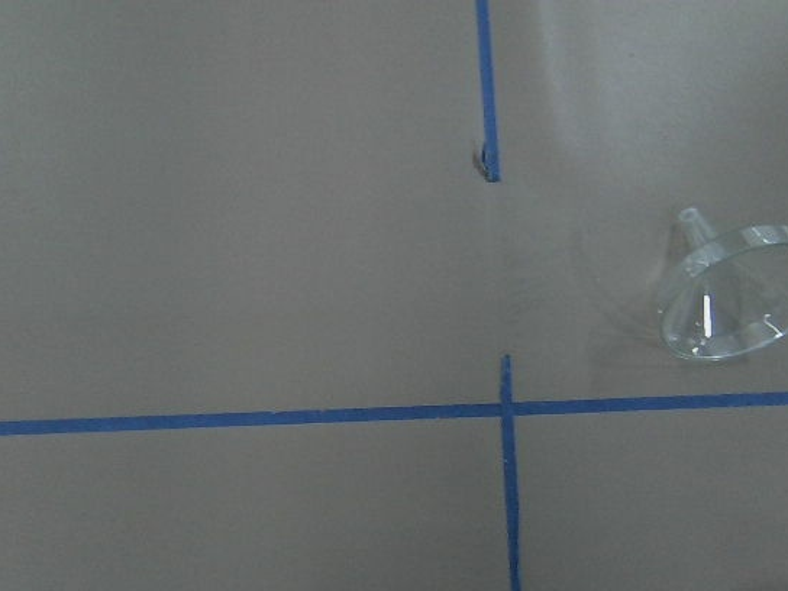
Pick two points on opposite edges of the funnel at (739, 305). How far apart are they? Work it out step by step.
Actual size: about 9.9 cm
Edges: (730, 357), (755, 226)
Size in the image = sqrt((755 - 730)^2 + (357 - 226)^2) = 133 px
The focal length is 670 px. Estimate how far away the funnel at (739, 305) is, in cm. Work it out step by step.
Distance from the camera = focal length * actual size / size in the image = 670 * 9.9 / 133 = 49.9 cm
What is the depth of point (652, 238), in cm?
51.5
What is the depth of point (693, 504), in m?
0.48
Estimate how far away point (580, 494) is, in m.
0.48
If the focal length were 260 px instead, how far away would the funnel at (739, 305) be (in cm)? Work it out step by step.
Distance from the camera = focal length * actual size / size in the image = 260 * 9.9 / 133 = 19.4 cm
